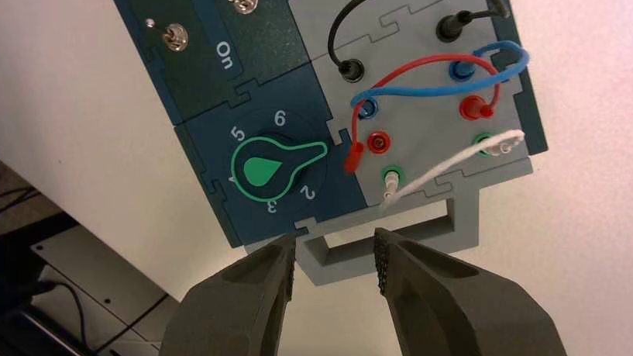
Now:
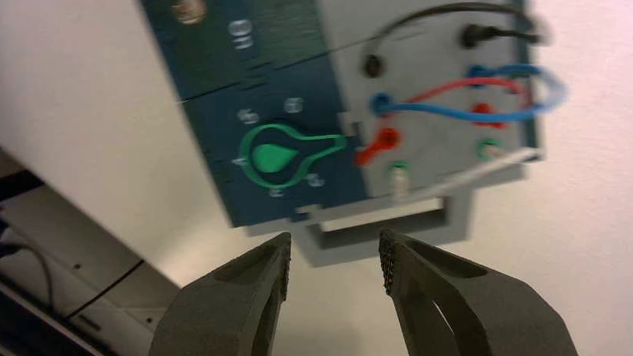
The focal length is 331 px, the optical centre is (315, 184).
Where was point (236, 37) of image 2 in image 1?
[223, 58]
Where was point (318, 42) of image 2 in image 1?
[298, 53]
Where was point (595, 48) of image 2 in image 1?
[600, 31]
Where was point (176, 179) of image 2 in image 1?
[187, 206]
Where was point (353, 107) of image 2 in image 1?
[338, 114]
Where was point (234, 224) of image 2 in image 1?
[235, 243]
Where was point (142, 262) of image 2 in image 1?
[167, 295]
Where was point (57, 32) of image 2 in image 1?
[77, 79]
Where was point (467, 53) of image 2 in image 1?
[449, 45]
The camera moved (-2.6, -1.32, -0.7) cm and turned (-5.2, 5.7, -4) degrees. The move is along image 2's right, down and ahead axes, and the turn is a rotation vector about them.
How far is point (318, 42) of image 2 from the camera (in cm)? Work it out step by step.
Same point in image 1: (298, 53)
Lens distortion: small
Without the rotation = (298, 53) rotated by (5.2, -5.7, 4) degrees = (274, 13)
Parallax in x = 274 - 318 = -44 px
Pixels from centre = 274 - 315 = -41 px
Depth = (focal length * move right - pixels from centre * move ahead) / parallax = (331 * (-2.6) - (-41) * (-0.7)) / (-44) = (-860.6 - 28.7) / (-44) = -889.3 / (-44) = 20.2 cm
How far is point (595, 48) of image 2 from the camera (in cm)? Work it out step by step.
Same point in image 1: (600, 31)
Lens distortion: small
Without the rotation = (600, 31) rotated by (5.2, -5.7, 4) degrees = (568, 26)
Parallax in x = 568 - 595 = -27 px
Pixels from centre = 568 - 315 = 253 px
Depth = (focal length * move right - pixels from centre * move ahead) / parallax = (331 * (-2.6) - 253 * (-0.7)) / (-27) = (-860.6 - (-177.1)) / (-27) = -683.5 / (-27) = 25.3 cm
